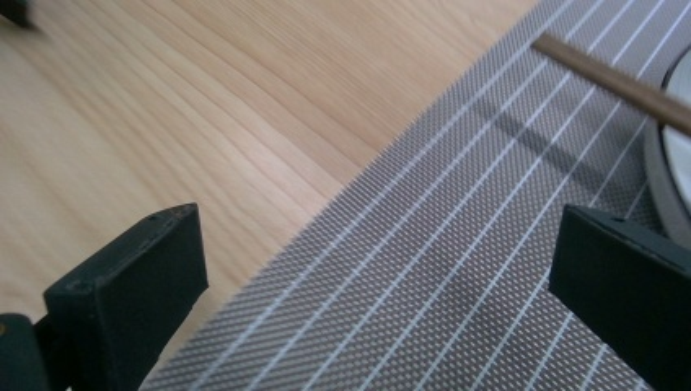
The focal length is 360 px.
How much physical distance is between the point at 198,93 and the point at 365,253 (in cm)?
10.7

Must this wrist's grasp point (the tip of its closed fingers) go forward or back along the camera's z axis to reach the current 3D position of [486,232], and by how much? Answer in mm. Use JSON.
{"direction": "forward", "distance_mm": 20}

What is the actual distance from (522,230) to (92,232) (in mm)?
161

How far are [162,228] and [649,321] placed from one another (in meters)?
0.096

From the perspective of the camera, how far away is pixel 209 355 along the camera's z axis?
0.112m

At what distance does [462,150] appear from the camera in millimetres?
149

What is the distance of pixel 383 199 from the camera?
5.45 inches

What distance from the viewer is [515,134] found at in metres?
0.154

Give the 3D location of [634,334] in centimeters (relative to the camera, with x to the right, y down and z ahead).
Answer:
(5.7, 2.7, 6.9)

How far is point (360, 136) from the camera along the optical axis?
15.2 cm

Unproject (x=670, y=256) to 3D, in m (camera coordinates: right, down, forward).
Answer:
(0.058, 0.011, 0.063)

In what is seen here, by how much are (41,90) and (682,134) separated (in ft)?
0.842

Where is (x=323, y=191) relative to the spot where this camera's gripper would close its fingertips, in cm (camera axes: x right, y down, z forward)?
(-1.7, -0.8, 2.7)

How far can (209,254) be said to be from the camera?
128 mm

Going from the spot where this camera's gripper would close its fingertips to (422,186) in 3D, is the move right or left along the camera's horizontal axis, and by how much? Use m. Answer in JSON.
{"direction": "right", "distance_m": 0.022}

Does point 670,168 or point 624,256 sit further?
point 670,168

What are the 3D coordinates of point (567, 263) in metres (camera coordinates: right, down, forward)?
(0.053, 0.016, 0.083)

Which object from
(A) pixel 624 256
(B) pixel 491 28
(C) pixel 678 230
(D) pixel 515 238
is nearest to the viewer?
(A) pixel 624 256

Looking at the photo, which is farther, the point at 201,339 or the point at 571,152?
the point at 571,152

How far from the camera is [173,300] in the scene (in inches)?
2.94

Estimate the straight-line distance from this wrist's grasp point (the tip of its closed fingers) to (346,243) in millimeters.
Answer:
23

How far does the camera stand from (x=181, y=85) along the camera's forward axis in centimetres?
16.4

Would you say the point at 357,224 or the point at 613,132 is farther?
the point at 613,132

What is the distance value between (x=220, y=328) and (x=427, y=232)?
0.261 feet

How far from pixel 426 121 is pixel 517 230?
59 millimetres

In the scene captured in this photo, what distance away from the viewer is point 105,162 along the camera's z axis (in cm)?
14.5

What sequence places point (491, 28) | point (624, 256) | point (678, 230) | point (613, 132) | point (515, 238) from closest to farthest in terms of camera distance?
point (624, 256), point (678, 230), point (515, 238), point (613, 132), point (491, 28)
